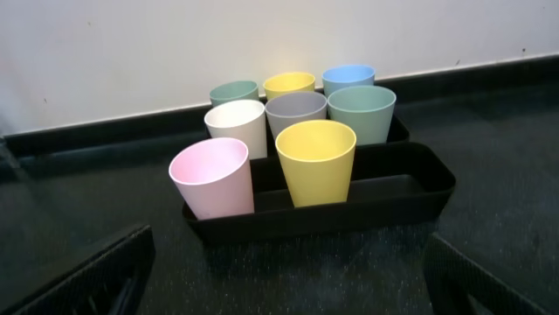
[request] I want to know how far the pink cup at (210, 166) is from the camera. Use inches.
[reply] 12.4 in
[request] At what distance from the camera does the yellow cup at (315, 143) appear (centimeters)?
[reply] 32.3 cm
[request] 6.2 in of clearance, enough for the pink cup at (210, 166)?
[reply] Yep
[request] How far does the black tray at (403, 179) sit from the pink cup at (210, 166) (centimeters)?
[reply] 23.3 cm
